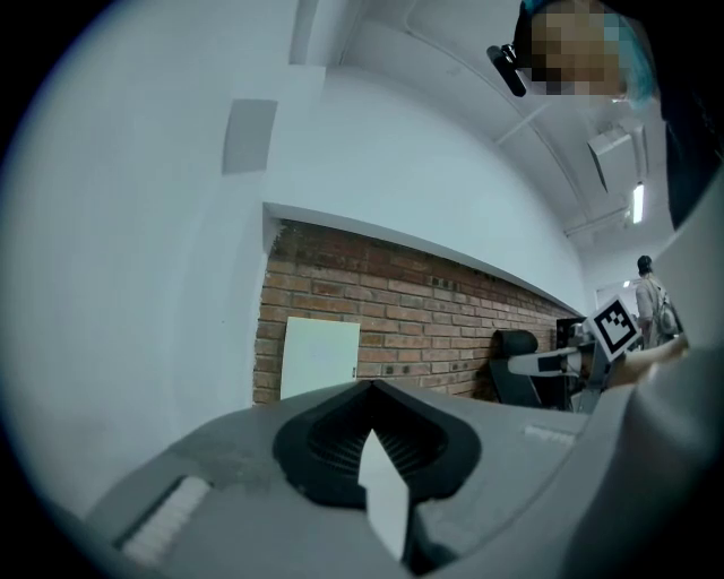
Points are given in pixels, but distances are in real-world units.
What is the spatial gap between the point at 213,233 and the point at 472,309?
3.673ft

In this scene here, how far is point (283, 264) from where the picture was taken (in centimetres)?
58.4

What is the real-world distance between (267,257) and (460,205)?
2.906 feet

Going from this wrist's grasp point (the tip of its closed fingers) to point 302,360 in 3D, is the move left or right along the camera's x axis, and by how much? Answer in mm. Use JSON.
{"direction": "left", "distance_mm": 203}

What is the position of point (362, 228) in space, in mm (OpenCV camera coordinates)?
(-9, -235, 591)

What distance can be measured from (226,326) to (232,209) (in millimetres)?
310

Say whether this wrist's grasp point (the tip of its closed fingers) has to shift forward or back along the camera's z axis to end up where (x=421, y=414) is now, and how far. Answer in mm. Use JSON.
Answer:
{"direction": "back", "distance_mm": 41}

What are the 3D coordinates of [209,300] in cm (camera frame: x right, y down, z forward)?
(-37.4, 1.5, 32.8)

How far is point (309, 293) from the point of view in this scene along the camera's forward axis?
1.966 feet

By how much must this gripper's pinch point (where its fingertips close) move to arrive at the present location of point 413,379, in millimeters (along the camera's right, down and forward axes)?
(198, 312, 560)

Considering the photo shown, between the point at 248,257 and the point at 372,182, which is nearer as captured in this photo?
the point at 248,257

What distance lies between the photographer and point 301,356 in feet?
1.633

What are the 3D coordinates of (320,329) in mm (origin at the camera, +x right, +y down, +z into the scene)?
(-142, 114, 530)

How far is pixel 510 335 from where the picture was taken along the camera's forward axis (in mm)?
784

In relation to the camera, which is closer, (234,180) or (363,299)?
(234,180)

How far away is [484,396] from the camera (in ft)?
2.579

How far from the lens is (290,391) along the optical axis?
18.43 inches

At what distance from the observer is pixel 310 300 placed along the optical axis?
0.596m

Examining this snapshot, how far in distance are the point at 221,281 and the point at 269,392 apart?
0.407 meters

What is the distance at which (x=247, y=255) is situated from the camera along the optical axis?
16.86 inches

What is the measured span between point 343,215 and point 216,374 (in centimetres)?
57.3

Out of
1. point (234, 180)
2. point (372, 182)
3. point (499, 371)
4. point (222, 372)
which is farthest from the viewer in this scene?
point (499, 371)

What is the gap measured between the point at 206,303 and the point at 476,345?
44.53 inches

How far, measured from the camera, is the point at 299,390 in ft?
1.563

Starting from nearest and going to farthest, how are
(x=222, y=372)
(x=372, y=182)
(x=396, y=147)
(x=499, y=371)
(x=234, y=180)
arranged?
(x=222, y=372), (x=234, y=180), (x=372, y=182), (x=396, y=147), (x=499, y=371)

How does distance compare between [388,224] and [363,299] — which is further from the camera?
[363,299]

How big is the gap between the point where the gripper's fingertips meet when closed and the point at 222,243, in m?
0.482
